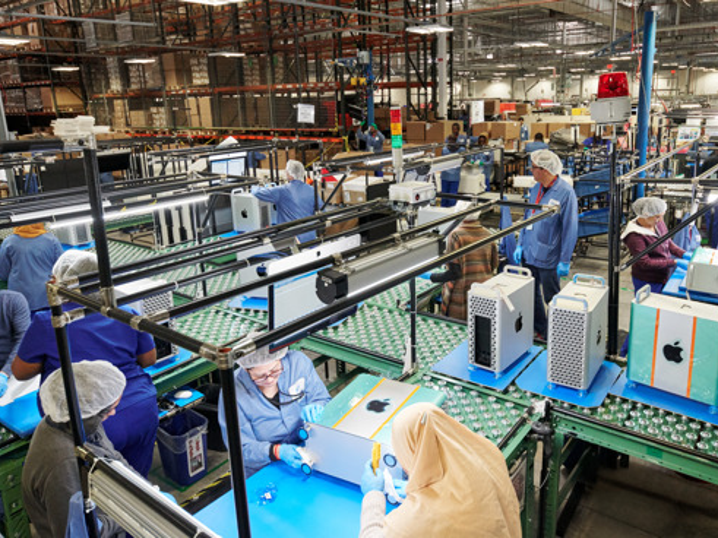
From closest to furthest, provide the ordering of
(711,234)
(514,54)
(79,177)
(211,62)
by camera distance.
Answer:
(711,234) < (79,177) < (211,62) < (514,54)

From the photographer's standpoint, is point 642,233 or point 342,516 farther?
point 642,233

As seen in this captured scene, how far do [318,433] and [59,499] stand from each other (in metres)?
1.06

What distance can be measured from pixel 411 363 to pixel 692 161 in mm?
8344

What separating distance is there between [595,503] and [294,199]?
14.6ft

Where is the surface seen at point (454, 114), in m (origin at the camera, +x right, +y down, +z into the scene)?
(2.46, -3.97, 14.39)

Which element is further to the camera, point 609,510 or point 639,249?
point 639,249

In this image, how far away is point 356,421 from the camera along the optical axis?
253 cm

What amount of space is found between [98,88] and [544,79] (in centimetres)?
2380

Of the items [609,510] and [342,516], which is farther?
[609,510]

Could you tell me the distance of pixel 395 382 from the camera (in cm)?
293

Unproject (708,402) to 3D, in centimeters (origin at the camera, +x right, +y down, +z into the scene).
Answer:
(175, 67, 274)

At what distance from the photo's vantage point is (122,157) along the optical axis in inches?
357

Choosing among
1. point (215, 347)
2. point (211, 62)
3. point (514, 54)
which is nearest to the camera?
point (215, 347)

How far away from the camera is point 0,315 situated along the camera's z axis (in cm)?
382

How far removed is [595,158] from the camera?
36.3 feet

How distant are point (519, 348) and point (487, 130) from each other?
10.5 m

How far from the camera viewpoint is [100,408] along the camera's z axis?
240cm

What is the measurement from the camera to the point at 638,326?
9.34 feet

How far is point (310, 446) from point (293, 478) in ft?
0.54

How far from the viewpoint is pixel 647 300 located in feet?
9.41

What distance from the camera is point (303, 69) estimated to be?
1707cm

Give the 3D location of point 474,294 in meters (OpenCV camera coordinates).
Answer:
(0.64, 0.14, 3.06)
